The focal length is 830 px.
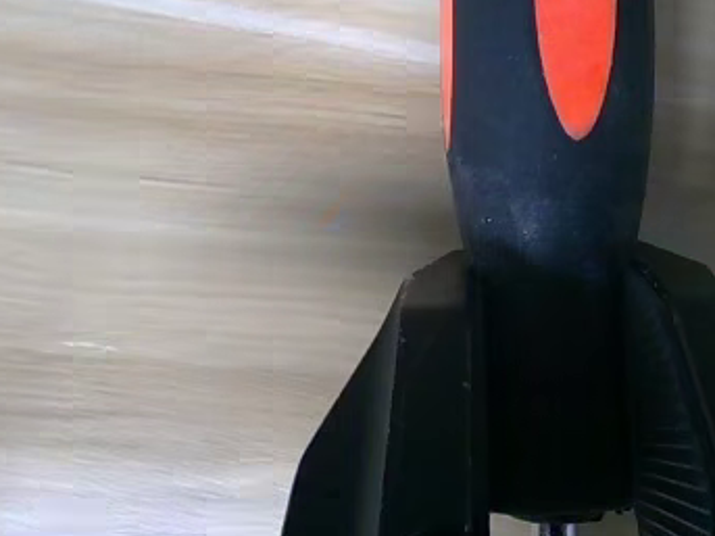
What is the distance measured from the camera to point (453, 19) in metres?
0.090

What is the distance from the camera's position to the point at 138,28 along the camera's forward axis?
11.9 cm

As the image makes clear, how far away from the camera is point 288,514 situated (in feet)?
0.220

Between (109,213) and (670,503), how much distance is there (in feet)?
0.269

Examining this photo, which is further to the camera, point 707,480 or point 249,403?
point 249,403

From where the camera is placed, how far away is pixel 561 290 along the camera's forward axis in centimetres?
8.4

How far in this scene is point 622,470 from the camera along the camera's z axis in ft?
0.279

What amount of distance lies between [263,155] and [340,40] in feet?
0.064

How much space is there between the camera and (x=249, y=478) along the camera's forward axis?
0.114m

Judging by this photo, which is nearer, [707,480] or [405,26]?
[707,480]

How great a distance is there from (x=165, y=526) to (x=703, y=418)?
2.97 inches

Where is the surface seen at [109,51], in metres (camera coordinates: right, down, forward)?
(-0.035, -0.031, 0.119)

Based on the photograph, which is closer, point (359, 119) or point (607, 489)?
point (607, 489)

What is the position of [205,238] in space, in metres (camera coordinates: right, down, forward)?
(-0.021, -0.004, 0.116)

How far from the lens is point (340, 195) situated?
0.379 ft

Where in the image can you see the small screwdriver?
[551,11]

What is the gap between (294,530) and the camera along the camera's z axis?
0.215ft

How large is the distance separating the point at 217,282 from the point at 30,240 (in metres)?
0.026
